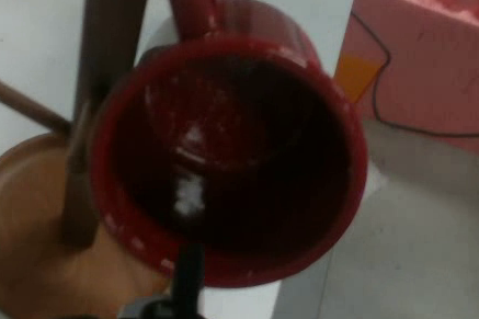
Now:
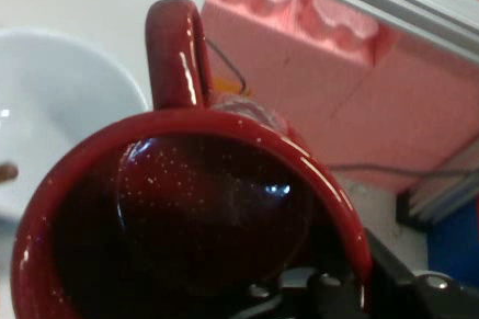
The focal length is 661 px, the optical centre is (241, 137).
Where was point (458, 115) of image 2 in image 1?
out of view
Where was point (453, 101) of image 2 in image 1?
out of view
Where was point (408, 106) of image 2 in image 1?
out of view
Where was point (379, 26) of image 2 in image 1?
out of view
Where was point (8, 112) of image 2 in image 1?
hidden
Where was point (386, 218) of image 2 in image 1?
out of view
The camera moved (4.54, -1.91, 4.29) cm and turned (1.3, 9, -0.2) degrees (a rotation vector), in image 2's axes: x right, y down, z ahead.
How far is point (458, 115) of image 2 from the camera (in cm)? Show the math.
Same point in image 1: out of view, so can't triangulate
Estimated depth ≈ 111.5 cm
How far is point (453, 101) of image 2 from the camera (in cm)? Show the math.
Same point in image 1: out of view, so can't triangulate
Estimated depth ≈ 108.7 cm
